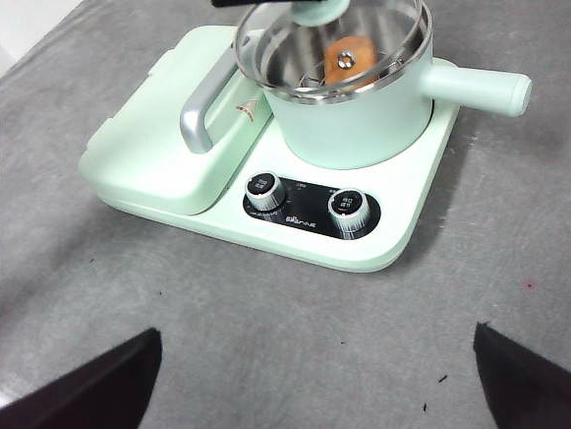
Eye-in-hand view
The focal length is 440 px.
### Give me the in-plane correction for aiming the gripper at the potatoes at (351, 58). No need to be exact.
right 3 centimetres, up 7 centimetres

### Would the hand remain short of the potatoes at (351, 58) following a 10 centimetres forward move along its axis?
yes

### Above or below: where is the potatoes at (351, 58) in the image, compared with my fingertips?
above

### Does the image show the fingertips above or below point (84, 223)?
below

